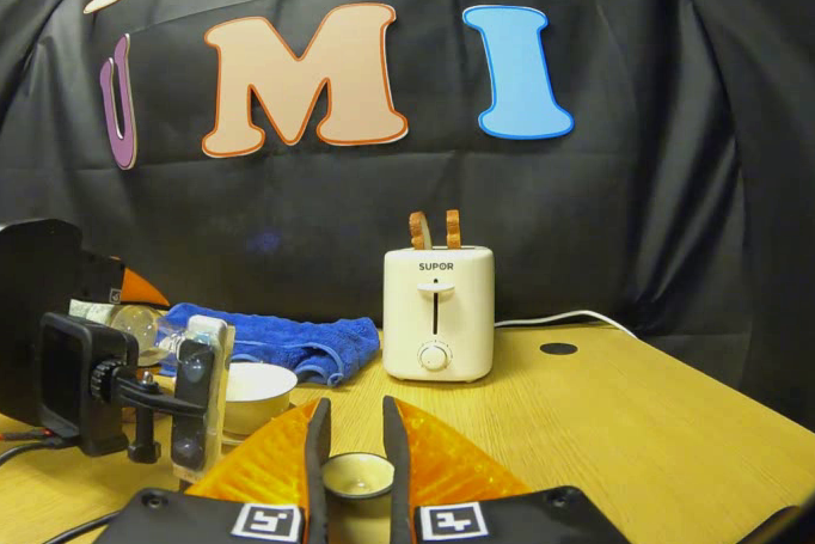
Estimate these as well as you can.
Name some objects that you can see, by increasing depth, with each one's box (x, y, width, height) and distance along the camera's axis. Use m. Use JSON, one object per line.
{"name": "white bowl", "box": [223, 362, 75, 73], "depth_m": 0.285}
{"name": "white toaster", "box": [382, 246, 113, 135], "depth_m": 0.404}
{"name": "blue towel", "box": [165, 304, 215, 82], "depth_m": 0.440}
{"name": "blue letter", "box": [462, 5, 112, 135], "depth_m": 0.575}
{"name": "orange letter", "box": [202, 4, 206, 153], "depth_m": 0.623}

